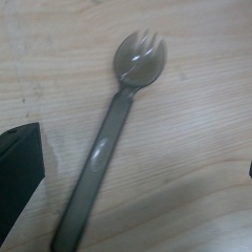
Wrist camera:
the depth at the spork at (113, 142), in mm?
Answer:
123 mm.
the depth at the spot at (101, 51), in mm?
Answer:
152 mm.
the depth at the table at (228, 67), in mm?
Answer:
158 mm.
